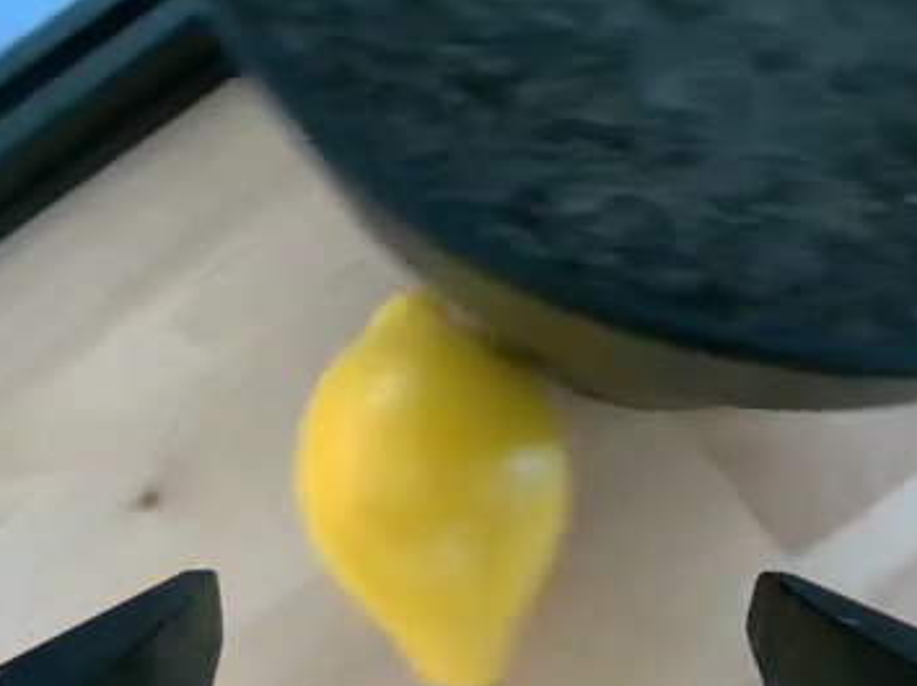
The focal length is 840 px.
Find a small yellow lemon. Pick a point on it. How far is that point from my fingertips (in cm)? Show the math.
Where the fingertips would meet: pixel (491, 616), depth: about 11.0 cm
Small yellow lemon: pixel (433, 487), depth: about 13.2 cm
Ahead = object depth - fingertip depth = 13.2 - 11.0 = 2.2 cm
Right of the fingertips: about -0.7 cm
Down from the fingertips: about -1.6 cm
Total distance = sqrt(ahead^2 + right^2 + down^2) = sqrt(2.2^2 + (-0.7)^2 + (-1.6)^2) = 2.8 cm
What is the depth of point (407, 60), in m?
0.09
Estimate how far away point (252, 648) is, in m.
0.17
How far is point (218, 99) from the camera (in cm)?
19.1
